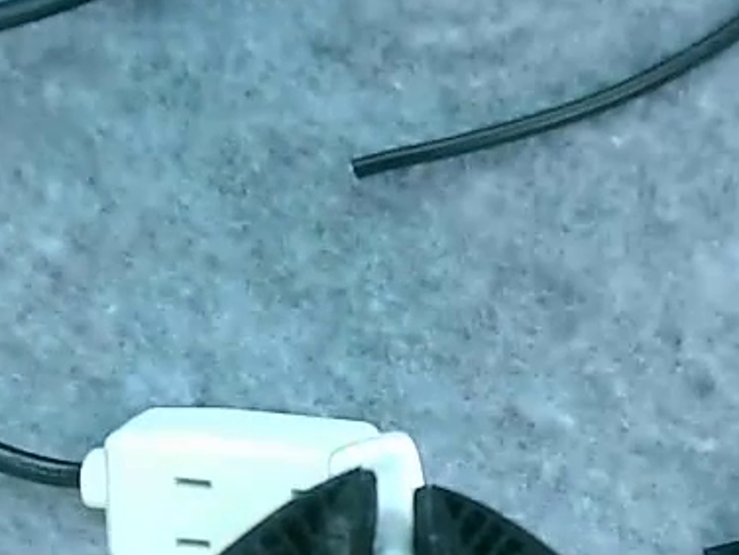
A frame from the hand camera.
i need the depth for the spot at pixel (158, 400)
17.9 centimetres
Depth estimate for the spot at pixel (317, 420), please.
16.6 centimetres
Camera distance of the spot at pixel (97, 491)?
17.0 centimetres
